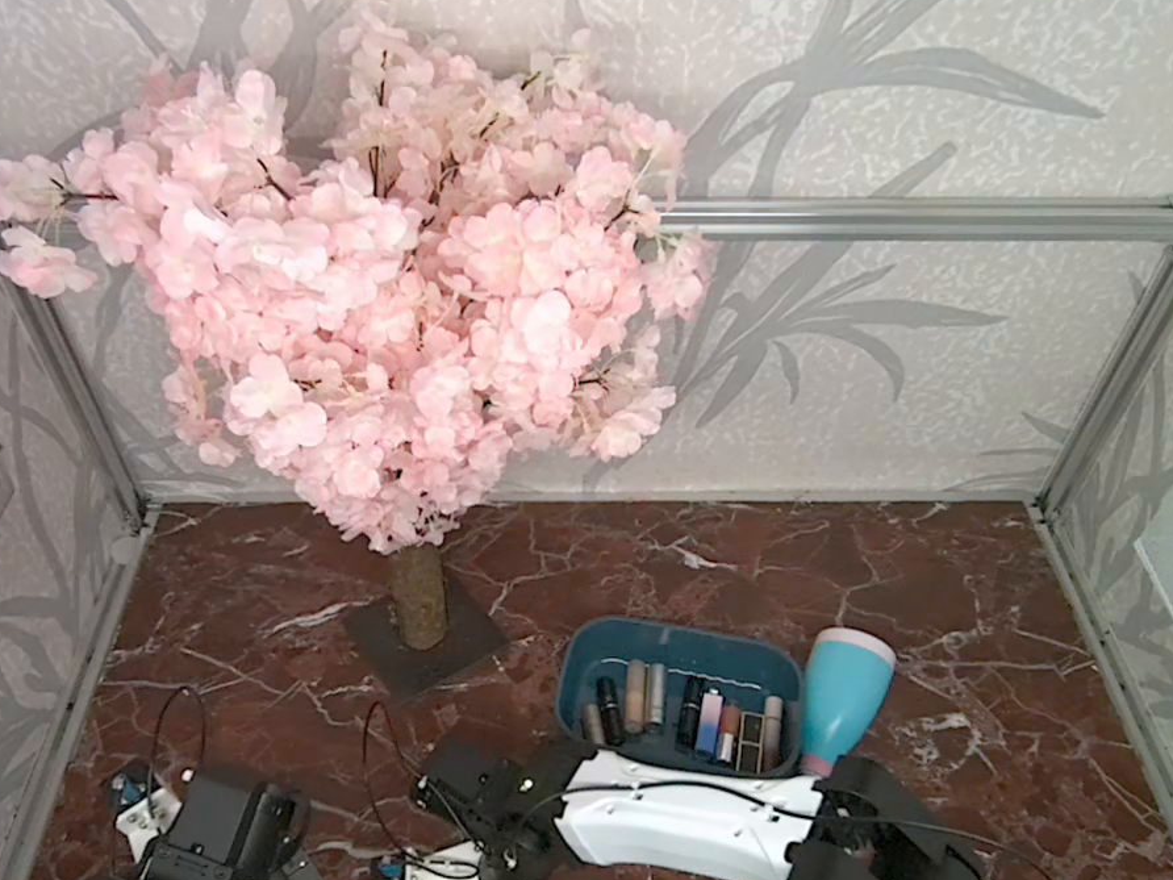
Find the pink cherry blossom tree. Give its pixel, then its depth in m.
(476, 267), 0.675 m
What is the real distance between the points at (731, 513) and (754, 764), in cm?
36.7
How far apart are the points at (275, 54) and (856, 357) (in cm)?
68.8
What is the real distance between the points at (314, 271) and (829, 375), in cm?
76.2
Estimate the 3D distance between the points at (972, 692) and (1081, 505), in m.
0.354
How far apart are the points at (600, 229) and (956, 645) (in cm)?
68.8
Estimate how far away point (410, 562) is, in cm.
96.4
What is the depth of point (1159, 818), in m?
0.962
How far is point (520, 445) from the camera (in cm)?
75.4
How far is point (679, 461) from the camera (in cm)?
123.2
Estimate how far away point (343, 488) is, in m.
0.695
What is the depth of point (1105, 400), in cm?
112.5
